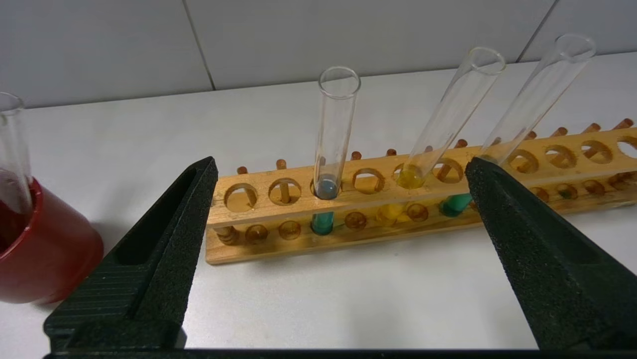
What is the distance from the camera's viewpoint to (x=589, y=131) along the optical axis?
10.86 inches

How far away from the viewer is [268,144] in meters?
0.36

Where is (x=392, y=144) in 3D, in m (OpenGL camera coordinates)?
(0.087, 0.037, -0.359)

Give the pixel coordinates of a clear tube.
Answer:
(13, 149)

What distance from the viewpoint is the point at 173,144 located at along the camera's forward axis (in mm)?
356

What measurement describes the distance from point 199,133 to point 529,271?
0.35 m

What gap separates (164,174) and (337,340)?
23.5 centimetres

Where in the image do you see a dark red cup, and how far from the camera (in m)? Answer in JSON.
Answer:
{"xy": [30, 250], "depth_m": 0.206}

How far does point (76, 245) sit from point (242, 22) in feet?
0.84

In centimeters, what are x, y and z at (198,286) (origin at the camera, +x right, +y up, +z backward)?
(-10.1, -9.4, -27.6)

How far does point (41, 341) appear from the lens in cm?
25.1

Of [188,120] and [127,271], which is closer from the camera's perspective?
[127,271]

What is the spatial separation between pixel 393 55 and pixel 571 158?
8.96 inches

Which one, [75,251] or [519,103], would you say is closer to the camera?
[519,103]

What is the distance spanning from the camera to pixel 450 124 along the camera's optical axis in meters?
0.17

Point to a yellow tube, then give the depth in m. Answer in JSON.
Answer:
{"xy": [447, 115], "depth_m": 0.171}

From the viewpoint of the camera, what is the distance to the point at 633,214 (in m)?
0.32

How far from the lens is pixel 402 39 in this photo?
1.252 ft

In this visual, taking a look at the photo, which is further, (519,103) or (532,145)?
(532,145)

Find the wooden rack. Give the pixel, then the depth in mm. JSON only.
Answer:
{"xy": [278, 209], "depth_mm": 216}

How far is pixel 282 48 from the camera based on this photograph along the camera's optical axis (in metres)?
0.37
